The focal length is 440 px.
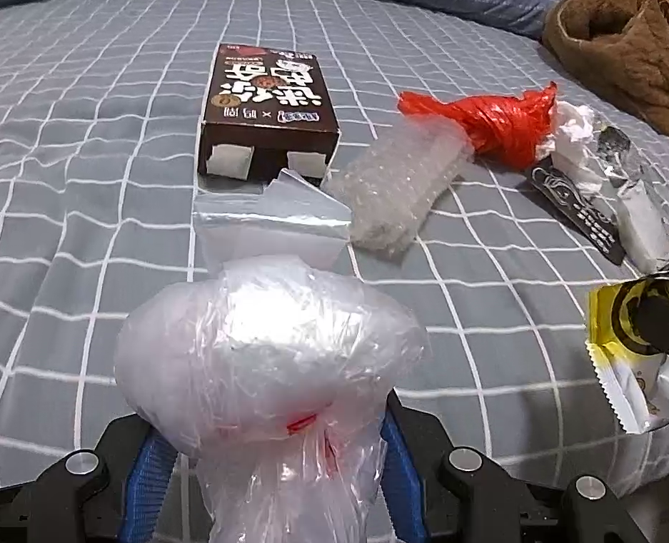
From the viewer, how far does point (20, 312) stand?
18.9cm

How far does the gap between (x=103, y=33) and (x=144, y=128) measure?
34.9cm

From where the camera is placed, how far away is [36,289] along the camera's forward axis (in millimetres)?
201

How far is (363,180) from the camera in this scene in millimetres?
267

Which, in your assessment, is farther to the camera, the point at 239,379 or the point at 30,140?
the point at 30,140

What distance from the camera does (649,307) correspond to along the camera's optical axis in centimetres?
14.9

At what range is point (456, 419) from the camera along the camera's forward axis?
0.203m

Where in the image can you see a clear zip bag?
(276,228)

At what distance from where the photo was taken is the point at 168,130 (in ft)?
1.078

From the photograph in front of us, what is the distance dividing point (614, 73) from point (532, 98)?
47.5 cm

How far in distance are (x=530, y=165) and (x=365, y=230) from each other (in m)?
0.202

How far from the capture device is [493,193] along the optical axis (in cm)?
34.9

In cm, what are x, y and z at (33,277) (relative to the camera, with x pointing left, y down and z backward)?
(16.8, 0.3, -20.5)

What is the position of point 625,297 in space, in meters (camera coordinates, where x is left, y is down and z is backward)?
(-0.125, 0.010, -0.158)

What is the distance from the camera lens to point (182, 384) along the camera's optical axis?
0.071 meters

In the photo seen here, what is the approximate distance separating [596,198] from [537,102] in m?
0.120

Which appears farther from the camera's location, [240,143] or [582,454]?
[240,143]

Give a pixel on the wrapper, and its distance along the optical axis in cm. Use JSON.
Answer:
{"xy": [626, 378], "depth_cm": 15.1}

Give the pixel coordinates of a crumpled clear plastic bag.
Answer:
(269, 349)
